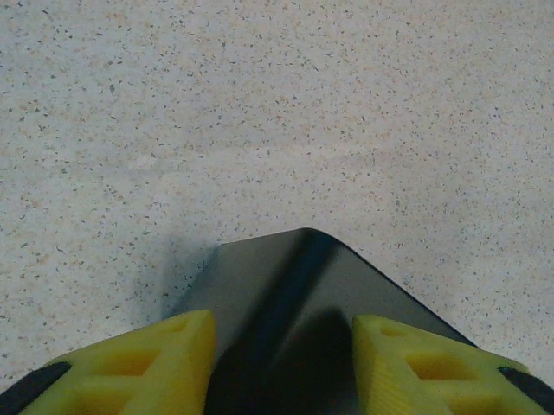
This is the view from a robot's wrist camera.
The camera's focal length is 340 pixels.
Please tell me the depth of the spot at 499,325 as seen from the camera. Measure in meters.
Depth: 0.333 m.
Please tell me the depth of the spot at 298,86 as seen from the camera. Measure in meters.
Depth: 0.293 m.
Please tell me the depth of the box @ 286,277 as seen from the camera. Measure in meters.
Depth: 0.103 m.
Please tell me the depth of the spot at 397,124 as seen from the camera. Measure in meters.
Depth: 0.321 m.
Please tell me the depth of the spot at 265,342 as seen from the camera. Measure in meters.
Depth: 0.090 m.
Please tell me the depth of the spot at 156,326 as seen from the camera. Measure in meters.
Depth: 0.080 m.
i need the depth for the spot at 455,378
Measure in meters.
Looks like 0.066 m.
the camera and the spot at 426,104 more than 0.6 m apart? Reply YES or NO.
NO.
